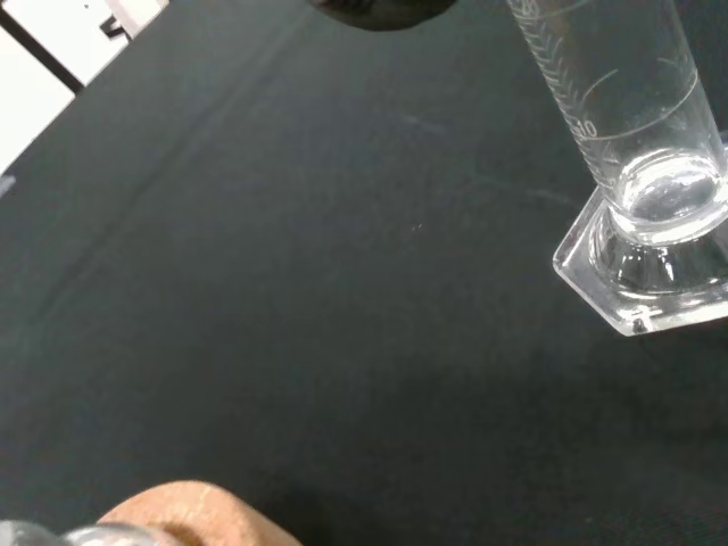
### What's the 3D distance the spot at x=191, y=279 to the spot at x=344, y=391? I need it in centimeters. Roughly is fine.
approximately 12 centimeters

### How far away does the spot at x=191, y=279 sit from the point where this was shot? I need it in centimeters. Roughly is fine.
approximately 31 centimeters

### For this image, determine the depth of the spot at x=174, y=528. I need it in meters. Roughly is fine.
approximately 0.17 meters

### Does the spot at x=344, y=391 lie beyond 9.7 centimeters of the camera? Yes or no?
yes

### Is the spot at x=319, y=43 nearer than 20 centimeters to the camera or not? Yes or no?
no

